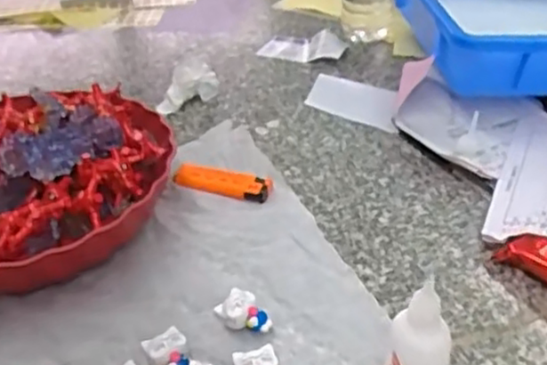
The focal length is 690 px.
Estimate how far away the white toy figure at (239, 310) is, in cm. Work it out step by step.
Endpoints: (230, 289), (269, 331)
Physical span ≈ 3.7 cm
Apparent span = √((269 - 230)² + (331 - 289)²) = 57 px
Distance = focal length · physical span / apparent span = 690 · 3.7 / 57 = 44.8 cm
